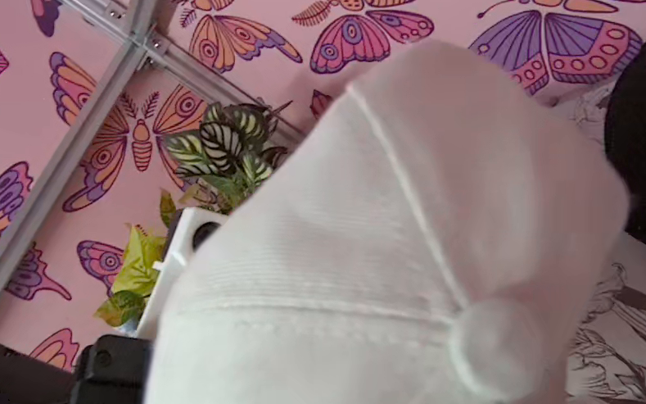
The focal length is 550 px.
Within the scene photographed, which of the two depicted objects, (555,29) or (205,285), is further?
(555,29)

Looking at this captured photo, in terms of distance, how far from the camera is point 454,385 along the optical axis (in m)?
0.090

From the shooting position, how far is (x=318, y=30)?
2.182ft

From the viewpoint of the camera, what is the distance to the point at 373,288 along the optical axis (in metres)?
0.099

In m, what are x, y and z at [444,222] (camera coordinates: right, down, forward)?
(0.023, 0.004, 0.102)

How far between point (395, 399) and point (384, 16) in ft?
1.821

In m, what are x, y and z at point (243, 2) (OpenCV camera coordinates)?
(-0.093, -0.220, 0.684)

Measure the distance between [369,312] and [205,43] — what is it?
74.5 centimetres

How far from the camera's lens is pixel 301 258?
106 mm

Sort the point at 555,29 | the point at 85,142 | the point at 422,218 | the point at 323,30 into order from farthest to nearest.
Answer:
the point at 85,142, the point at 323,30, the point at 555,29, the point at 422,218

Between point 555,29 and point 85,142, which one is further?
point 85,142

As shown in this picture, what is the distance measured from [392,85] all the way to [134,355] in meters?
0.204

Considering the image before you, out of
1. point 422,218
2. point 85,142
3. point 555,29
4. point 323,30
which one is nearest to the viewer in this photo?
point 422,218

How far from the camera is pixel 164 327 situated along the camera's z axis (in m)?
0.121

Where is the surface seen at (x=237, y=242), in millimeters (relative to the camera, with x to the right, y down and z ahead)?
(-17, 8, 114)

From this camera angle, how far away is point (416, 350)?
93 mm

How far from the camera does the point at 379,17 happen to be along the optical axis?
23.80 inches

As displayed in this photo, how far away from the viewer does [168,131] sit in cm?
82.3

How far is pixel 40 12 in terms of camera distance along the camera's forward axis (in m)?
0.777

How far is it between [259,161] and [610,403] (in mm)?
375

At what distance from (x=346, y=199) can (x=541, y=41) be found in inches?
19.25

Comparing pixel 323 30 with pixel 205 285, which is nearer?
pixel 205 285

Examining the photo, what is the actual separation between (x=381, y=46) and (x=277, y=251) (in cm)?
56.2
